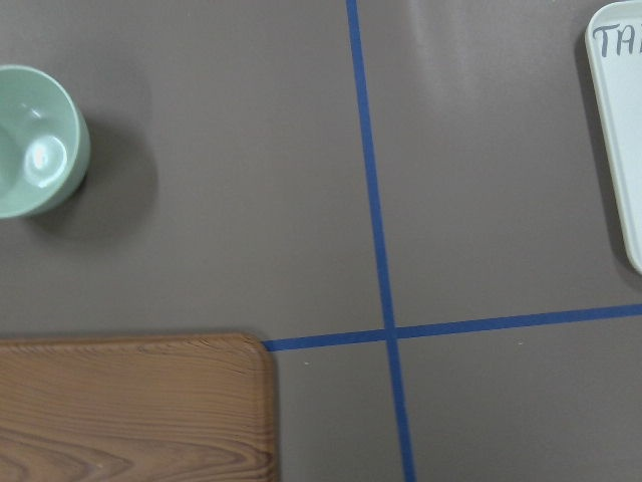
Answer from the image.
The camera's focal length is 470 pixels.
### Need depth of pixel (224, 150) from the camera.
about 45.1 cm

### Pixel (515, 387) is how far from pixel (56, 247)?
about 44.1 cm

### i need the depth for pixel (448, 264)
about 42.6 cm

### Estimate the distance from the camera to pixel (620, 258).
about 41.8 cm

### What is the distance between the camera and pixel (56, 247)?
about 44.5 cm

### Depth reading at pixel (231, 164)?
about 44.9 cm

